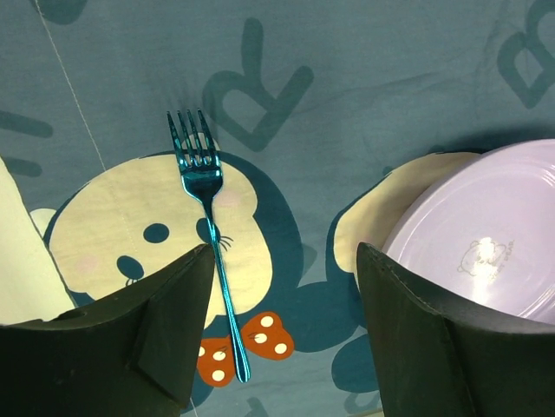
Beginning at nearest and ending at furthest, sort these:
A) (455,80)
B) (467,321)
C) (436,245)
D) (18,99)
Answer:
1. (467,321)
2. (18,99)
3. (455,80)
4. (436,245)

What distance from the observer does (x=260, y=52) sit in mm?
179

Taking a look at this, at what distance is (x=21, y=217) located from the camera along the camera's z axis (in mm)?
194

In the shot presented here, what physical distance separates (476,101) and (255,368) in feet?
0.808

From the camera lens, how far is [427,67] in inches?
7.68

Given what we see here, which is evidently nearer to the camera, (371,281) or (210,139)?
(371,281)

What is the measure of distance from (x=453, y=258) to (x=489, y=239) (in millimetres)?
30

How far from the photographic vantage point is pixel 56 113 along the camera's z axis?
0.576 ft

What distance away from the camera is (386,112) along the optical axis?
7.92 inches

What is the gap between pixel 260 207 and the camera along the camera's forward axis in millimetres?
213

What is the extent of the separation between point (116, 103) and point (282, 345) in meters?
0.202

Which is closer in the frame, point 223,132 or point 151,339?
point 151,339

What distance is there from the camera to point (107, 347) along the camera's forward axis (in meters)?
0.063

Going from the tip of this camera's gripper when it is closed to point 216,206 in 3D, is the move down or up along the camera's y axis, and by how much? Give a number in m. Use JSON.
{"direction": "up", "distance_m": 0.021}

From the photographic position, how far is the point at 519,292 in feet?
0.915

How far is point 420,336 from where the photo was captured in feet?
0.260

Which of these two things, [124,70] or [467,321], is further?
[124,70]

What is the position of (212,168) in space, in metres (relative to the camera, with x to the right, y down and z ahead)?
(-0.041, -0.023, 0.199)

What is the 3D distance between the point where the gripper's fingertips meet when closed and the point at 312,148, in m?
0.079

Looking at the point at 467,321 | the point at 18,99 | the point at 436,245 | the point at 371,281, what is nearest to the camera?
the point at 467,321

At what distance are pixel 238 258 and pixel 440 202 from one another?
5.58 inches

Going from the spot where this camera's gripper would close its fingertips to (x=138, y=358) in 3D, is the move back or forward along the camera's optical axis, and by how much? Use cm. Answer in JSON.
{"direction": "back", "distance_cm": 7.4}

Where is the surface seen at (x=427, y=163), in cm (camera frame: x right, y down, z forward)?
(9.5, -2.9, 21.9)

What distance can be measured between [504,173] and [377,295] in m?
0.170

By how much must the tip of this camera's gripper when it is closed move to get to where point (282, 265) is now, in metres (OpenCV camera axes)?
(-0.001, 0.019, 0.083)

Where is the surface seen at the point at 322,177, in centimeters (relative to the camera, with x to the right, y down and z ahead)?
(2.5, -2.0, 21.1)

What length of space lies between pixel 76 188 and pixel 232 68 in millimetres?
112
